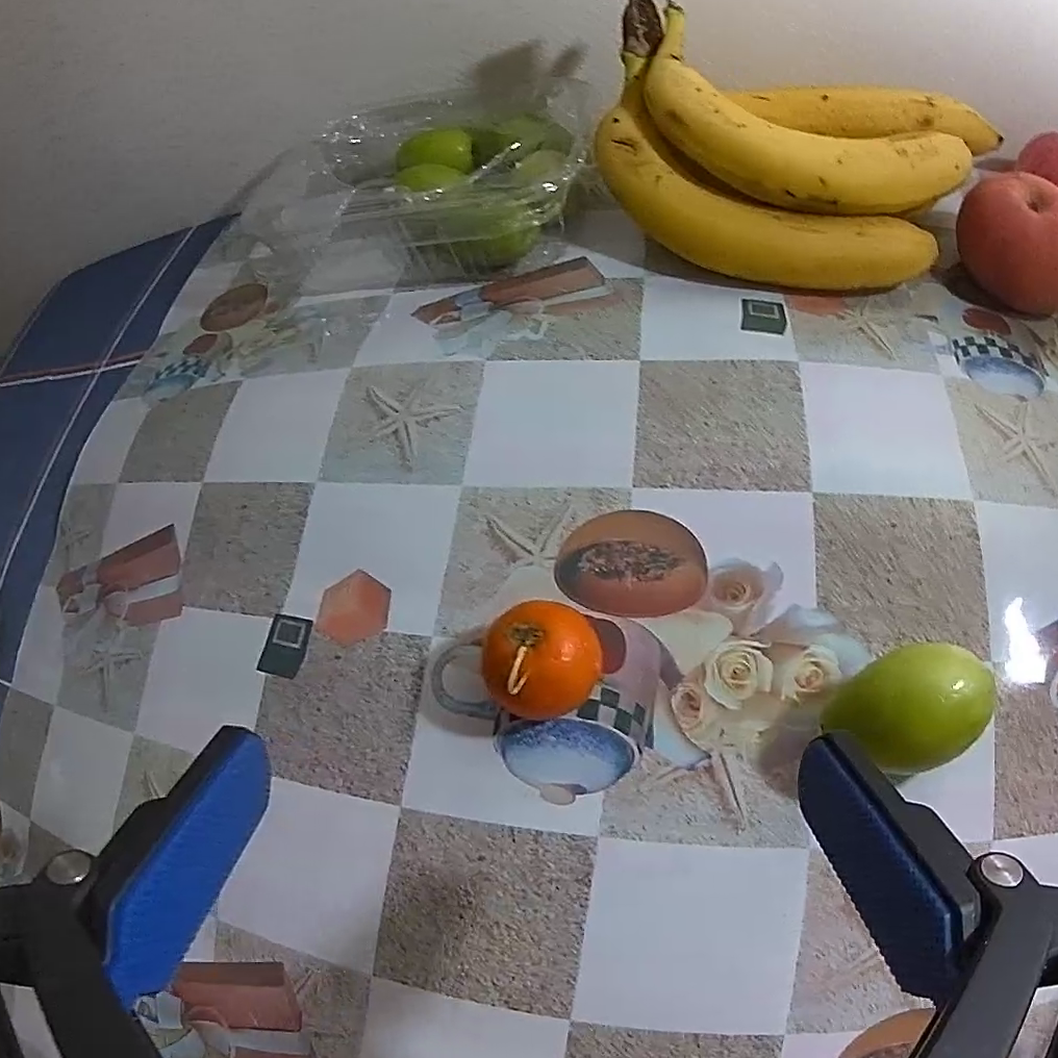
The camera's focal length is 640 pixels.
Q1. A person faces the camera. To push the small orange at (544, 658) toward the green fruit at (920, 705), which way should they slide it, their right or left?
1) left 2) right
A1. 1

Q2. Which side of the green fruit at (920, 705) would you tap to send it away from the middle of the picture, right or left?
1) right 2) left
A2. 2

